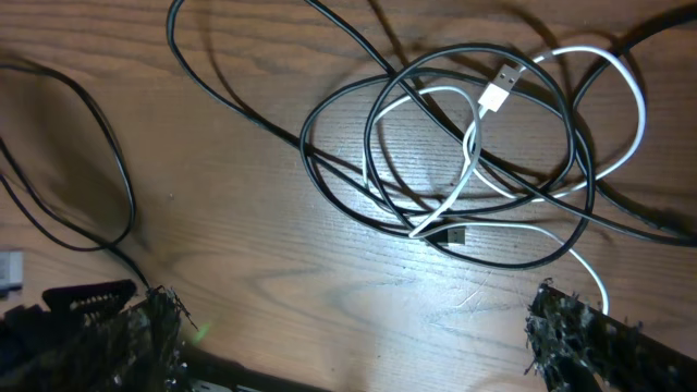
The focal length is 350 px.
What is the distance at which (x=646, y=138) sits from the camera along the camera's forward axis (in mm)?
212

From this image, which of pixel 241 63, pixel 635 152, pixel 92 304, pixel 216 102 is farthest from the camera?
pixel 92 304

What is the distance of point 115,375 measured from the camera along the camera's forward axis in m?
0.073

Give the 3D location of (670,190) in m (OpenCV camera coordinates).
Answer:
(0.205, -0.003, 0.220)

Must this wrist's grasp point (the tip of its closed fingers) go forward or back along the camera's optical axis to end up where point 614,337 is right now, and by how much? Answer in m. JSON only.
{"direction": "back", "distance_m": 0.028}

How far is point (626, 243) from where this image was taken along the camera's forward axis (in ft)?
0.802

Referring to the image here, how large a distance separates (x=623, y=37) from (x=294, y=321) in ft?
1.234

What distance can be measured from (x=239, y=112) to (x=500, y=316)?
0.282m

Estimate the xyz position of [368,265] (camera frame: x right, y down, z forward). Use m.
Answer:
(0.022, 0.065, 0.327)

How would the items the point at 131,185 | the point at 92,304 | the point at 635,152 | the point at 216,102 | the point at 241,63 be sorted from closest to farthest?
the point at 635,152 < the point at 241,63 < the point at 216,102 < the point at 92,304 < the point at 131,185

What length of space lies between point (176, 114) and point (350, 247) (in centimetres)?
19.6

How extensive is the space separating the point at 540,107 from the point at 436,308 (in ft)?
0.642

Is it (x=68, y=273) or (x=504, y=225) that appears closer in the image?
(x=504, y=225)

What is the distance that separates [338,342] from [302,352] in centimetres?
5.9

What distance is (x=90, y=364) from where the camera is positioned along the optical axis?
65mm

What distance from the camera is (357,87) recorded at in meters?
0.248

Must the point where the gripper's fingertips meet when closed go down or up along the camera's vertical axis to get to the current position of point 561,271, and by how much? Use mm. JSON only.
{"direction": "down", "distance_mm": 24}

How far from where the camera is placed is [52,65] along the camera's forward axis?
33.3cm

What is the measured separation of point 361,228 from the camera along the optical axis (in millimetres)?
310

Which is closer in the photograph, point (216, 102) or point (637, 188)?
point (637, 188)

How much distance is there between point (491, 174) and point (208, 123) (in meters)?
0.235

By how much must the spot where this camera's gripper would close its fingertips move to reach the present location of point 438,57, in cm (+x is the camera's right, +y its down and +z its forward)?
(5.9, -12.1, 12.6)

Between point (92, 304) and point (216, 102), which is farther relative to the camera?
point (92, 304)

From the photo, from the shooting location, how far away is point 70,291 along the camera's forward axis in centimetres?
33.5

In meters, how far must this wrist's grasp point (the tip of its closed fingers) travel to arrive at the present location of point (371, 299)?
0.262

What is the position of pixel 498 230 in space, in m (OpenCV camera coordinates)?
(0.117, 0.027, 0.270)

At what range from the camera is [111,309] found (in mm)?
386
